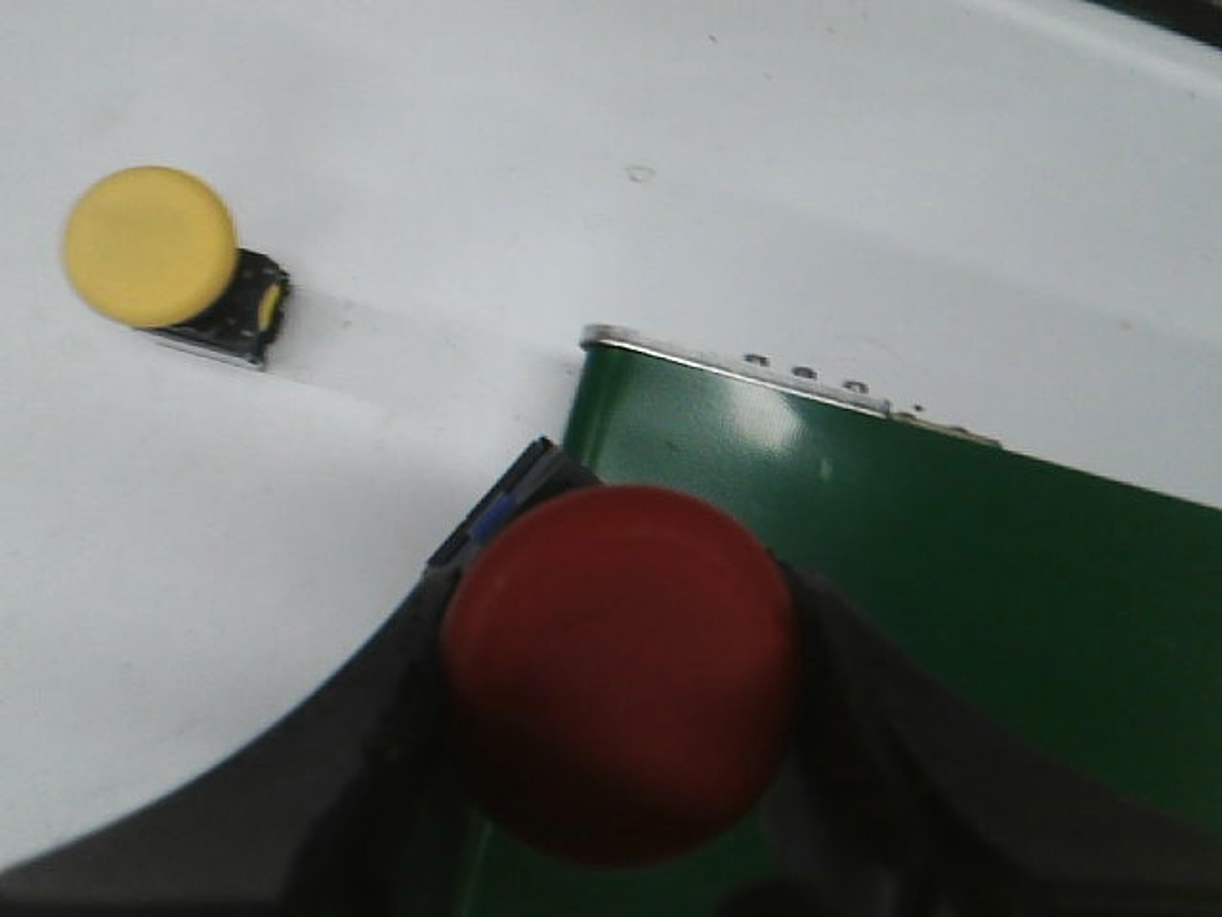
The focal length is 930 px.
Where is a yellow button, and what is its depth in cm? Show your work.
Location: (149, 237)
Endpoints: (91, 187), (208, 305)
Apparent span = sqrt((208 - 91)**2 + (305 - 187)**2) = 166 px
True span ~ 3.8 cm
Depth = focal length * true span / apparent span = 930 * 3.8 / 166 = 21.3 cm
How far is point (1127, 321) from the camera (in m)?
0.334
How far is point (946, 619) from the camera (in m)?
0.240
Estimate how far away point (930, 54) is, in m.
0.338
